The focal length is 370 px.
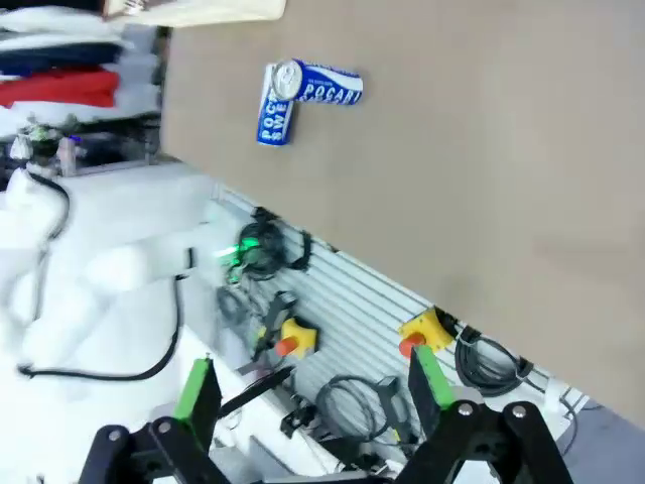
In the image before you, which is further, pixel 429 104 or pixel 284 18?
pixel 284 18

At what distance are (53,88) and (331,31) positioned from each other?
1625 mm

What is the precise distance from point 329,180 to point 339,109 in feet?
0.38

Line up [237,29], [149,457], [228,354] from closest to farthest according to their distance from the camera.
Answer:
[149,457], [237,29], [228,354]

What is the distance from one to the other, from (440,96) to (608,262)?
29.0 centimetres

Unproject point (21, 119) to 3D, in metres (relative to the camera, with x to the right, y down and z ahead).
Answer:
(-1.835, -0.794, 1.544)

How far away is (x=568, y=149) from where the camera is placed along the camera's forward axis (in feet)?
1.09

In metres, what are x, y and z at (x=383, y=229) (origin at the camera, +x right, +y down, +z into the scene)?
(0.088, -0.030, 0.524)

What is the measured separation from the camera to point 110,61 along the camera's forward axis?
1.45 metres

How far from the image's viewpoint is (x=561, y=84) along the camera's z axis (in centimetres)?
31.5

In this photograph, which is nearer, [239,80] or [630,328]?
[630,328]

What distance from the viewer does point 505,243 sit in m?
0.41

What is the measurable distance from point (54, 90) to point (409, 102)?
5.824 ft

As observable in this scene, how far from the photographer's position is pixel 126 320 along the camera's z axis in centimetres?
175.3

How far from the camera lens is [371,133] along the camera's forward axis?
0.49 meters

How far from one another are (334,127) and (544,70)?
0.32 meters

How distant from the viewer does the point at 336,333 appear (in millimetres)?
837

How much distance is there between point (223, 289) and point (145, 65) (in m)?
1.44

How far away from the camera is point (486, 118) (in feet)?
1.27

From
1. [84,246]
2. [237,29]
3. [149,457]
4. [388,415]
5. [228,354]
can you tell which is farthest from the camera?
[84,246]

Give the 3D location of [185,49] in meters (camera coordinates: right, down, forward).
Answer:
(-0.327, -0.476, 0.729)

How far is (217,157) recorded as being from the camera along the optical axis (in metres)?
0.74

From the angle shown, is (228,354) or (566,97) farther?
(228,354)
